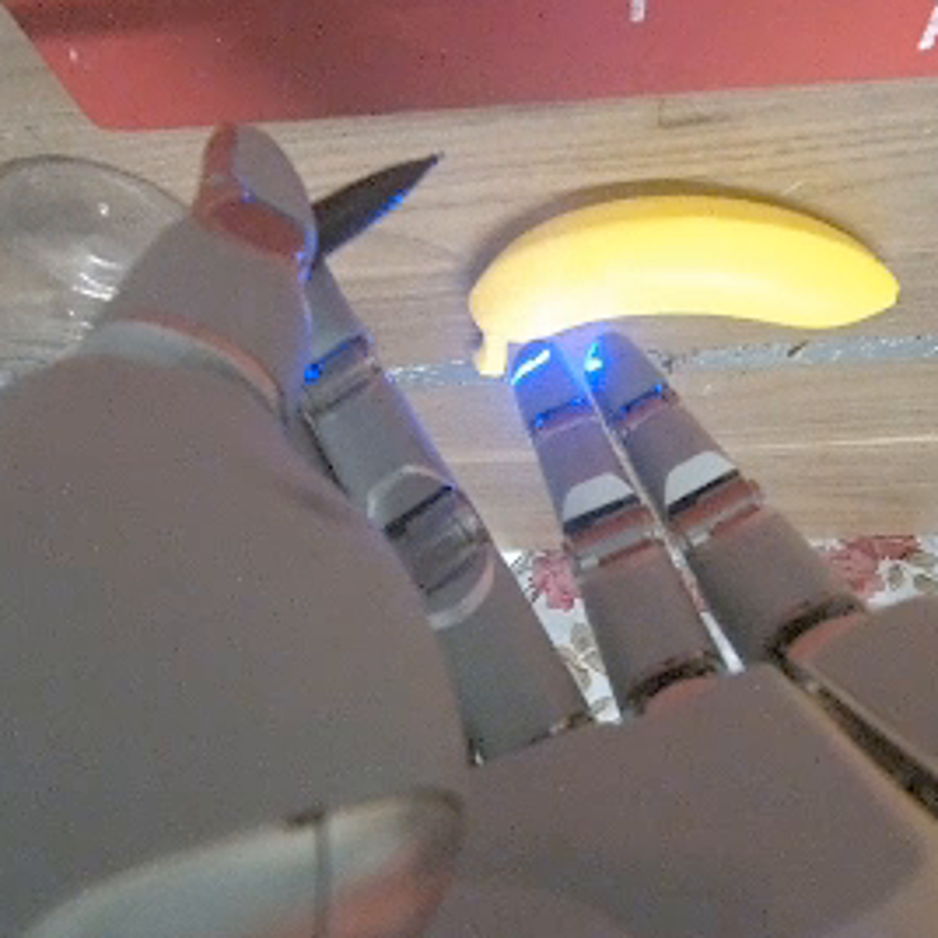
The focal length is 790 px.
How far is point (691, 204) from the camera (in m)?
0.261
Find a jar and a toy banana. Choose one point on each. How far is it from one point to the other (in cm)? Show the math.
Jar: at (78, 239), depth: about 26.9 cm
Toy banana: at (680, 267), depth: about 26.5 cm
Gap across the image: about 20.6 cm
Depth gap = 26.9 - 26.5 = 0.4 cm
Distance = sqrt(gap across the image^2 + depth gap^2) = sqrt(20.6^2 + 0.4^2) = 20.6 cm
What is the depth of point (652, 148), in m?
0.250
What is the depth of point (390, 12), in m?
0.168
